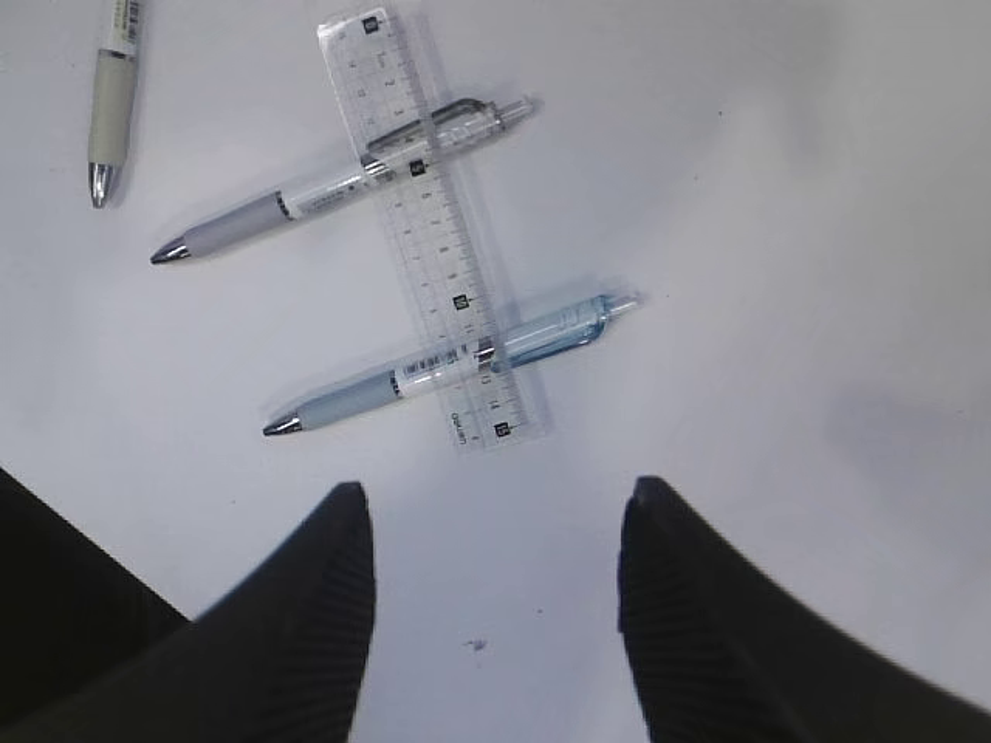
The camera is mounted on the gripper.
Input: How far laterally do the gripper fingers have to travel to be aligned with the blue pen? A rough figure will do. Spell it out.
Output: Right three centimetres.
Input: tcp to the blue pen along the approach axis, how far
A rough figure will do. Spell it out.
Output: Fifteen centimetres.
